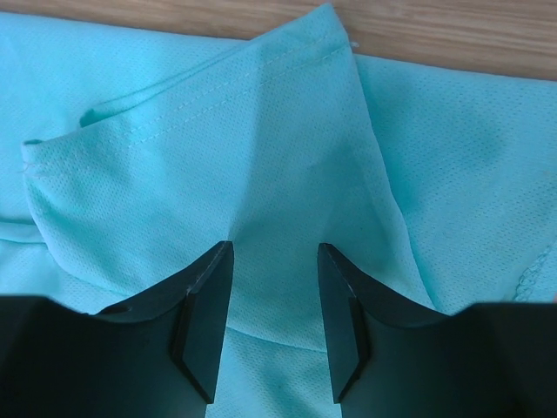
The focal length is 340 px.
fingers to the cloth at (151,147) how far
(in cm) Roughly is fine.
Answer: 7
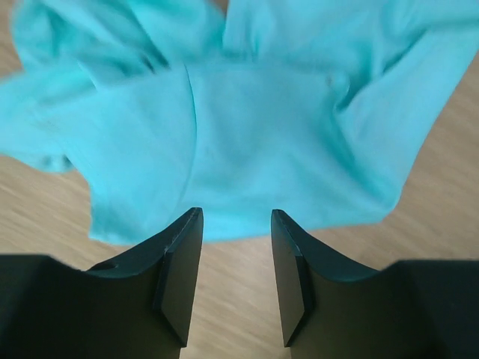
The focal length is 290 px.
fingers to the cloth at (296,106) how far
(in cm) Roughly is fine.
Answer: 15
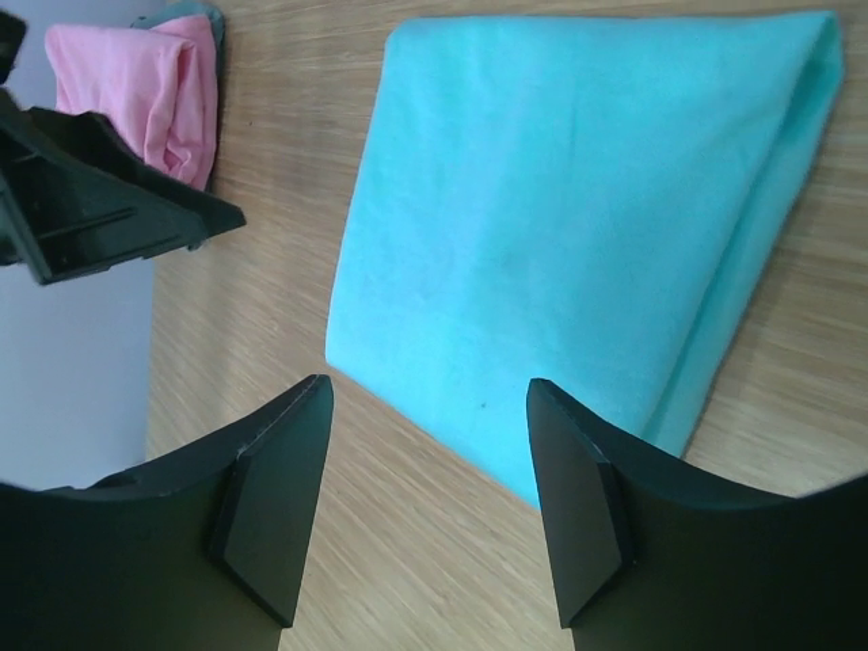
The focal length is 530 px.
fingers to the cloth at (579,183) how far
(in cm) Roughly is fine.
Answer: 11
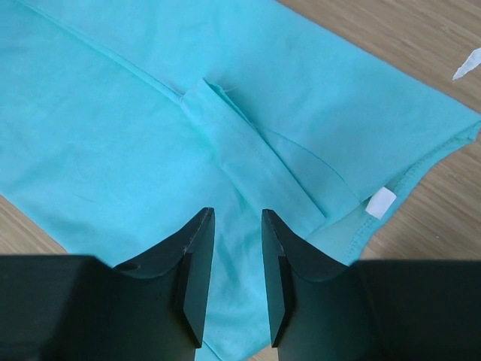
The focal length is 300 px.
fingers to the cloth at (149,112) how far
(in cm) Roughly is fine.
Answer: 19
